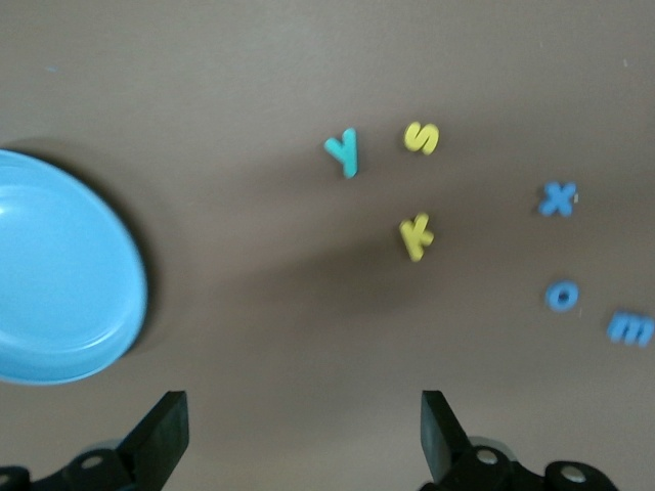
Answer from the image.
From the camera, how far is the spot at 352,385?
approximately 37.0 centimetres
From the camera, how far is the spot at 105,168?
approximately 29.8 centimetres
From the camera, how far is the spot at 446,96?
approximately 28.8 centimetres
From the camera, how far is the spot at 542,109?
approximately 29.4 centimetres
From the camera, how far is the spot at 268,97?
approximately 28.5 centimetres
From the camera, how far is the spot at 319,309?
approximately 34.3 centimetres
